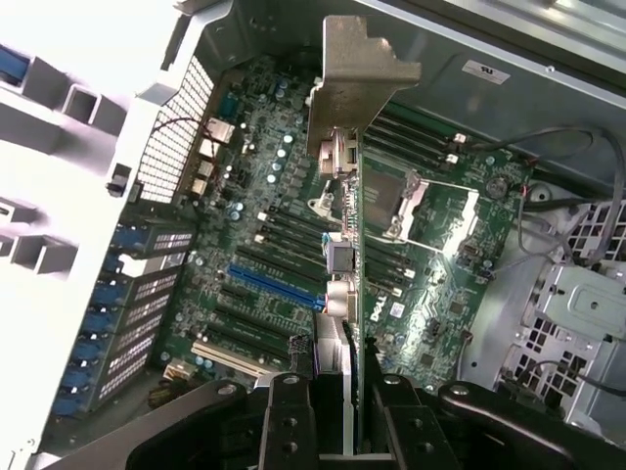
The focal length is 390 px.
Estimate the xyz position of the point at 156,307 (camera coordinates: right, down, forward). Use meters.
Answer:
(-0.137, 0.060, 0.337)

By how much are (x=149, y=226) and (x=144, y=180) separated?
0.034 meters

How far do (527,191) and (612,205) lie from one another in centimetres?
7.3

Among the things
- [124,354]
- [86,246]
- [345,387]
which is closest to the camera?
[345,387]

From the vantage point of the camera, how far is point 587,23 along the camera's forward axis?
393 mm

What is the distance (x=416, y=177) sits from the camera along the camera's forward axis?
1.206ft

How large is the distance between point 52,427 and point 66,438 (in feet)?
0.043

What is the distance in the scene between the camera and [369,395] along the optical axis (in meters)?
0.114

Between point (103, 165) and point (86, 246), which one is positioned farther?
point (103, 165)

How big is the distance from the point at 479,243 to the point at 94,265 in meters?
0.326

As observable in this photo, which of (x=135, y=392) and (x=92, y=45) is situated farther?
(x=92, y=45)

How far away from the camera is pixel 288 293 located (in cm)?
36.7

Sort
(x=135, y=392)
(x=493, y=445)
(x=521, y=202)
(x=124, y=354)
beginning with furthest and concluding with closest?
(x=521, y=202) → (x=135, y=392) → (x=124, y=354) → (x=493, y=445)

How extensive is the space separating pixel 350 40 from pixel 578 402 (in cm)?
34.0

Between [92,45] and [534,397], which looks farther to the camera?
[92,45]

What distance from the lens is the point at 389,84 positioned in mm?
99

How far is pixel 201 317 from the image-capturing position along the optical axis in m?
0.375

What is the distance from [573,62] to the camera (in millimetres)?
223

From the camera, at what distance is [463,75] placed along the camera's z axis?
0.917 ft

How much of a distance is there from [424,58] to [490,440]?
25.4 cm

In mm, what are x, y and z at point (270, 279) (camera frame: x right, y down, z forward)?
(-40, 38, 372)

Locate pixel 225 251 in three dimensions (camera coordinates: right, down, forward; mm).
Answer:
(-84, 11, 373)

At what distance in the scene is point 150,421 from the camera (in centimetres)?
8.6
